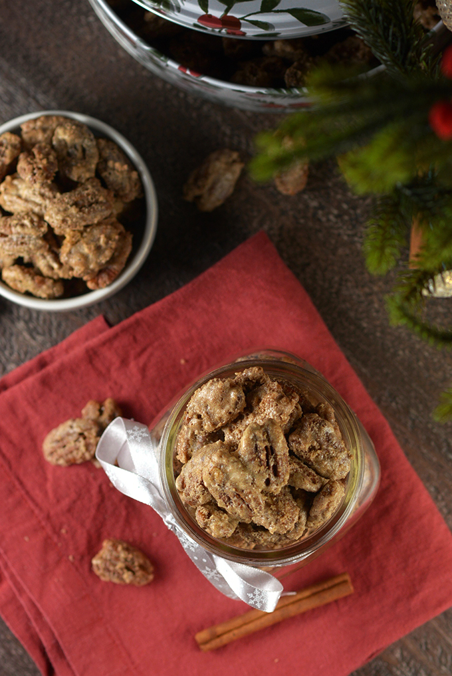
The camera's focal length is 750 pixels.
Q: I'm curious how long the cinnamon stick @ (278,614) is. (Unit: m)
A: 0.078
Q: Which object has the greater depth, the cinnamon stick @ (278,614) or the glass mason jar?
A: cinnamon stick
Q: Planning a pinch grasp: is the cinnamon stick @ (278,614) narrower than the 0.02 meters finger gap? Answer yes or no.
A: yes
